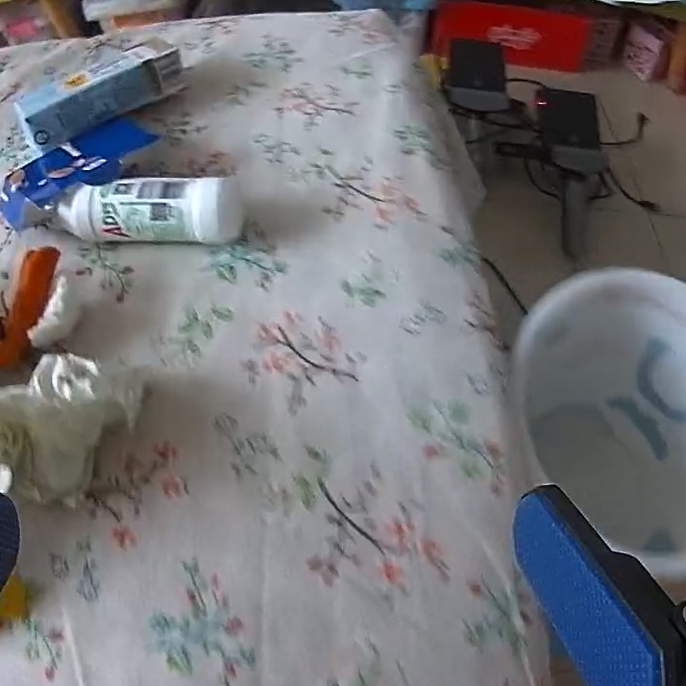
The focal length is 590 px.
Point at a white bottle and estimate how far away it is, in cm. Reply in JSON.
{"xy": [134, 208], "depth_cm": 31.6}
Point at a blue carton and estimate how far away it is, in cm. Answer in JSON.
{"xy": [119, 79], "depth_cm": 36.9}
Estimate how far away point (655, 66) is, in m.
0.869
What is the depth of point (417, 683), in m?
0.205
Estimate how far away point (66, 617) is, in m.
0.231
